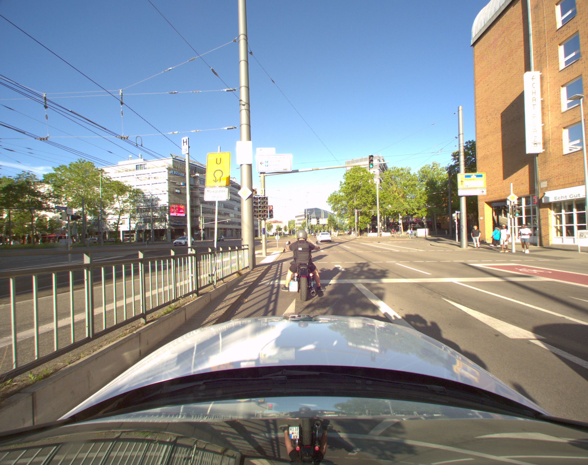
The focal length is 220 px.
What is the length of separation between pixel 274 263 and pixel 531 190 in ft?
66.6

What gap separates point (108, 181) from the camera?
179 feet

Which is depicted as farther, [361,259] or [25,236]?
[25,236]

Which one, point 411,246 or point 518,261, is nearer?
point 518,261

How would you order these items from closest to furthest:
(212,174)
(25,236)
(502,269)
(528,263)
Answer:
(212,174) → (502,269) → (528,263) → (25,236)

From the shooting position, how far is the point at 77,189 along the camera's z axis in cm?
5090

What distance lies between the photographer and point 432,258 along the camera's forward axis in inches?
480

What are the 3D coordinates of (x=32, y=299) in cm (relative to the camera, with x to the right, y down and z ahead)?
(-527, 133, 437)

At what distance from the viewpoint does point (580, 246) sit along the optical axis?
1379 cm

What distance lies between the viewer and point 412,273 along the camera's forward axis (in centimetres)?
785

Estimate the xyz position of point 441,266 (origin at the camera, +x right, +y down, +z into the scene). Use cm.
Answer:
(610, 149, 939)

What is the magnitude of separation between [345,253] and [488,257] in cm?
806

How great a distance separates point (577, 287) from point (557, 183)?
14625 millimetres

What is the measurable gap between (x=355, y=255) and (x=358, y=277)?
7401 millimetres

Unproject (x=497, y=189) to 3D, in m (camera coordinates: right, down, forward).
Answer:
(17.69, -3.64, 19.51)

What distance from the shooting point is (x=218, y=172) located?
5467mm

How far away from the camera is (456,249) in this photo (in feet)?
56.0

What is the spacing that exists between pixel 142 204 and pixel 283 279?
7122 cm

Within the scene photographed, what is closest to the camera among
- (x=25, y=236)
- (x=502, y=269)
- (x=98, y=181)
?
(x=502, y=269)

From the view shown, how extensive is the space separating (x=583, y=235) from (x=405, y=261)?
10432mm

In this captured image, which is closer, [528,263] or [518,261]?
[528,263]

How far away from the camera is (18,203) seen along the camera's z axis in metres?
39.5

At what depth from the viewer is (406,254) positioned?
14.3 m
